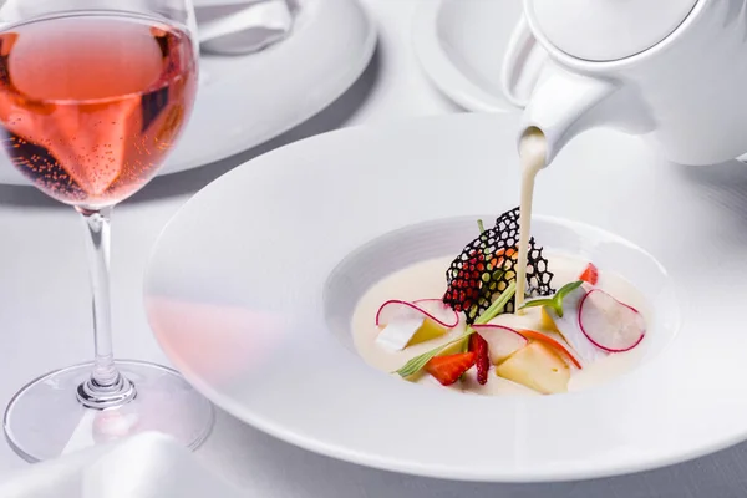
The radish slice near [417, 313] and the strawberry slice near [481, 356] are five centimetres apart.
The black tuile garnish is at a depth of seventy-two centimetres.
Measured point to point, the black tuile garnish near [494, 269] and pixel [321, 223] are seven centimetres apart.
